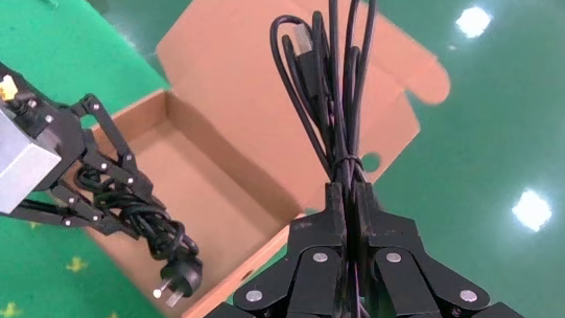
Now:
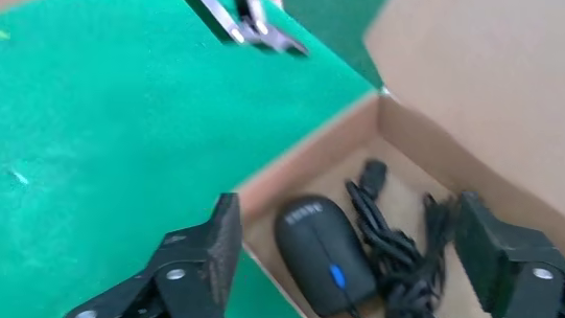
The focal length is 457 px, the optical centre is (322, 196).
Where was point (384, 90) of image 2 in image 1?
[171, 89]
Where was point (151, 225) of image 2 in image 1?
out of view
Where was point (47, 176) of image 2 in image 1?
out of view
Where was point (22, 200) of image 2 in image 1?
out of view
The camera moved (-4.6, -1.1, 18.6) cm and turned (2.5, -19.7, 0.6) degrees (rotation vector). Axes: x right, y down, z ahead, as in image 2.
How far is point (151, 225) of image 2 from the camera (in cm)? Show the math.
In image 1: out of view, so can't triangulate
Depth by eye ≈ 40.6 cm
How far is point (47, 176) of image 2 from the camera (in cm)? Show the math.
In image 1: out of view, so can't triangulate
Depth by eye ≈ 43.9 cm
